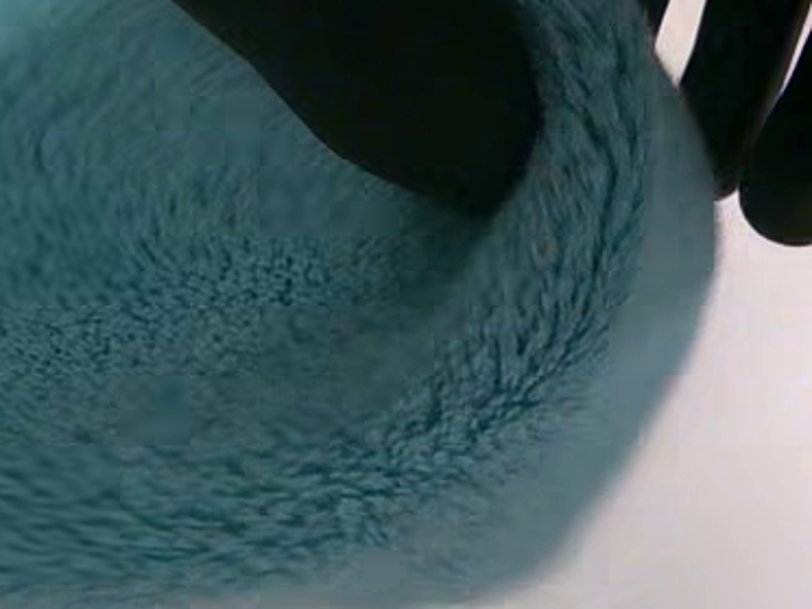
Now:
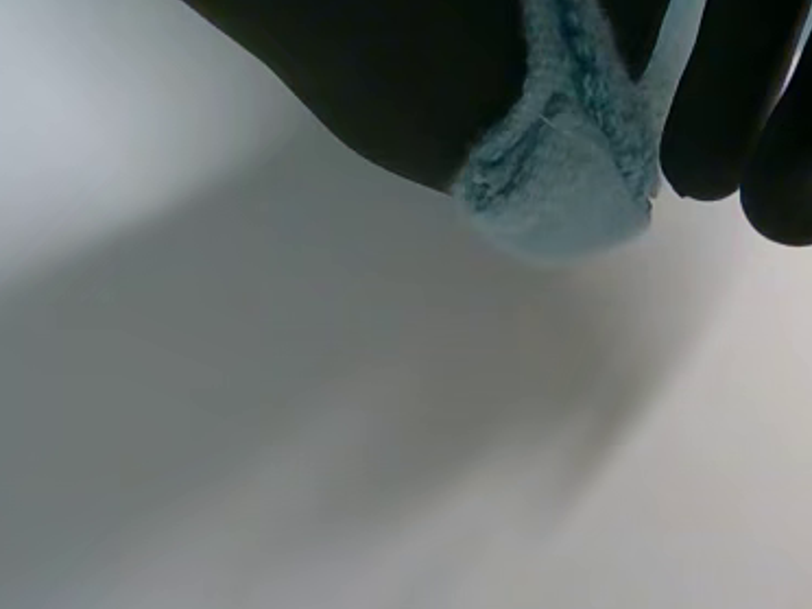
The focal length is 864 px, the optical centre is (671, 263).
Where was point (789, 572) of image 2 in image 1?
out of view
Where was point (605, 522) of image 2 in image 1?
out of view
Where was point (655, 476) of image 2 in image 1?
out of view
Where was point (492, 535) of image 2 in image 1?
out of view
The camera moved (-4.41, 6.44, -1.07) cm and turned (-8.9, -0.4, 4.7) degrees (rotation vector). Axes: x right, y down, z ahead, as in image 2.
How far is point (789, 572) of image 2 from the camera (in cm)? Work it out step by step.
Match in image 1: out of view, so can't triangulate
Depth ≈ 26.4 cm
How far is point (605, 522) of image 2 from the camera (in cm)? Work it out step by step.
Match in image 1: out of view, so can't triangulate
Depth ≈ 22.8 cm
